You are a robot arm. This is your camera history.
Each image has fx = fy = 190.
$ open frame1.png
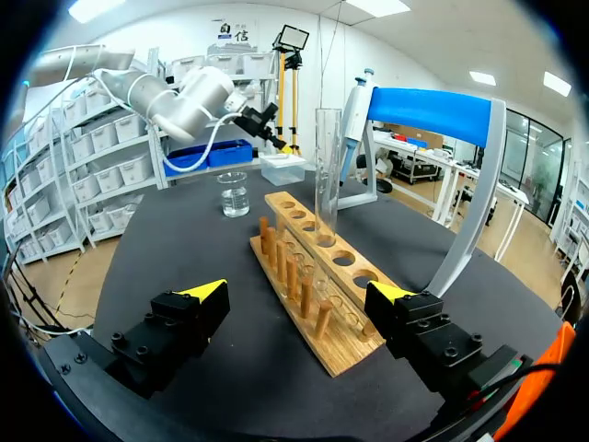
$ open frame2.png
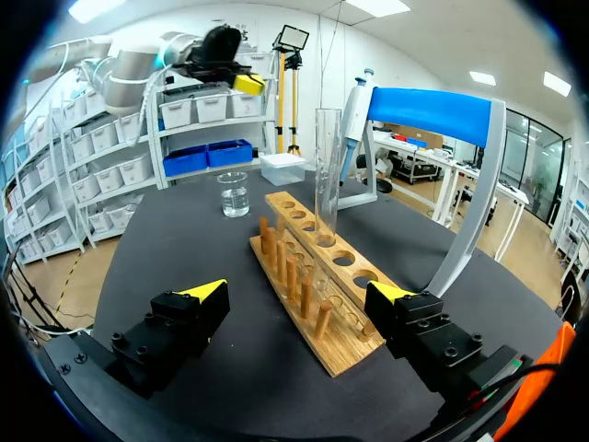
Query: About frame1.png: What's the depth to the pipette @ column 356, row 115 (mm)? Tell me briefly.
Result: Somewhere near 290 millimeters.
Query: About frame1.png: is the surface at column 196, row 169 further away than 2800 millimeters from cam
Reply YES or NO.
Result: NO.
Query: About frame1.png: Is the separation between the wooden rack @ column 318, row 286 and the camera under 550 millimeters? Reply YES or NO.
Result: YES.
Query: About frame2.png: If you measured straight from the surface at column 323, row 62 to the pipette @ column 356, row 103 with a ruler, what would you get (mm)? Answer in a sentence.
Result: It comes to 2576 millimeters.
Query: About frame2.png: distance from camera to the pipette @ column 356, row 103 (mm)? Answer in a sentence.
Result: The pipette @ column 356, row 103 sits about 283 millimeters away.
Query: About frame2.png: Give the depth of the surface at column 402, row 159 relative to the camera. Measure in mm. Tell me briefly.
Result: Roughly 2818 millimeters.
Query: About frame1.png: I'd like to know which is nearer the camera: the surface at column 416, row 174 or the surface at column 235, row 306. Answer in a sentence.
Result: The surface at column 235, row 306 sits closer.
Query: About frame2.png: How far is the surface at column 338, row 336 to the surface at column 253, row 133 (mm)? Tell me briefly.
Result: 2360 millimeters or so.
